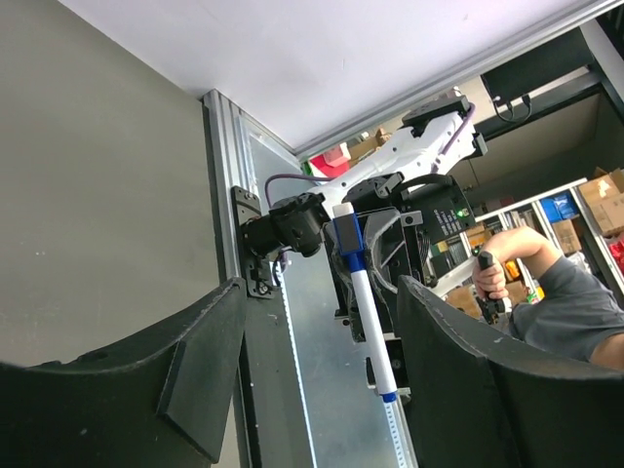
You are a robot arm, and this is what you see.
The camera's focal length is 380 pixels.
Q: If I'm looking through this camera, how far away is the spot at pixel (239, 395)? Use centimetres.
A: About 51.5 cm from the camera.
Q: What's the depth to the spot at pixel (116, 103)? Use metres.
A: About 0.502 m from the camera.
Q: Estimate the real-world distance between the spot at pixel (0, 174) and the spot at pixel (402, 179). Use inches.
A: 15.9 in
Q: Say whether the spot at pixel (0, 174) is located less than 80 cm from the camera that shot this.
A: yes
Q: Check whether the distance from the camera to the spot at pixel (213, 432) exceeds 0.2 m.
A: no
